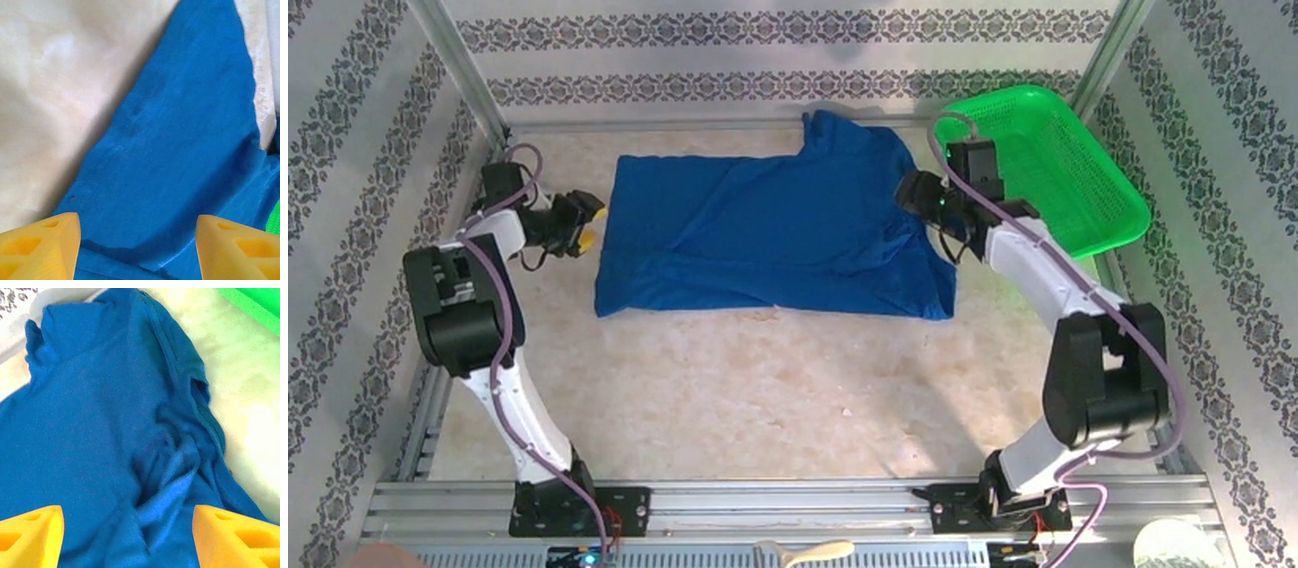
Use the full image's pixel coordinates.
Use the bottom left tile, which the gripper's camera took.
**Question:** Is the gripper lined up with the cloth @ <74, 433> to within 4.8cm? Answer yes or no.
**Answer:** no

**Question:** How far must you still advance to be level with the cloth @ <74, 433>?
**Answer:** I'd say 0.196m.

